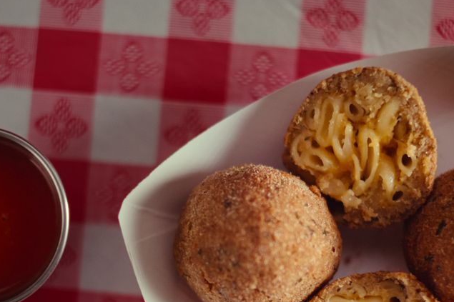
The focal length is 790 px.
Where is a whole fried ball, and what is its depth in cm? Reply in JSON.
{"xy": [256, 242], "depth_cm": 25.0}
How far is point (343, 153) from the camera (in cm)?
27.3
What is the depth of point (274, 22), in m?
0.31
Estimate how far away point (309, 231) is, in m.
0.26
